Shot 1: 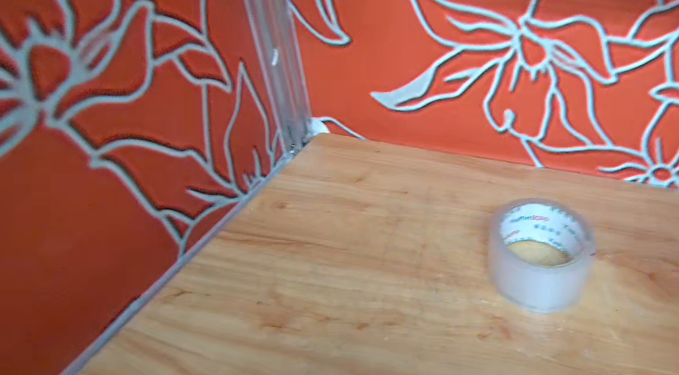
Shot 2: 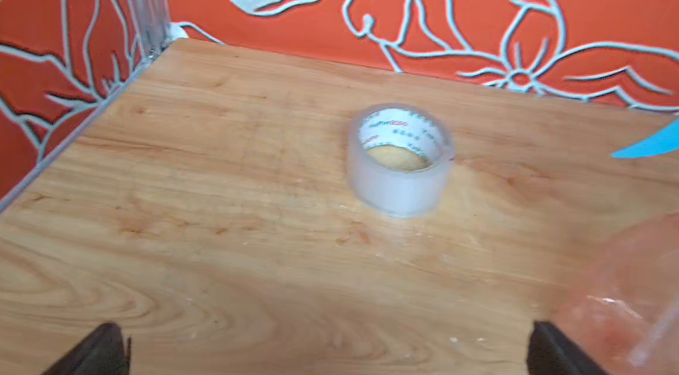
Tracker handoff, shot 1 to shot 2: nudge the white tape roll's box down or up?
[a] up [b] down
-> a
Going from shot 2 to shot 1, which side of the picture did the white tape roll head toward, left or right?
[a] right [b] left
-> a
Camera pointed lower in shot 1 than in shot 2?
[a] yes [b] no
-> b
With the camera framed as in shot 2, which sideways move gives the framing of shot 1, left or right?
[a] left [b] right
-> a
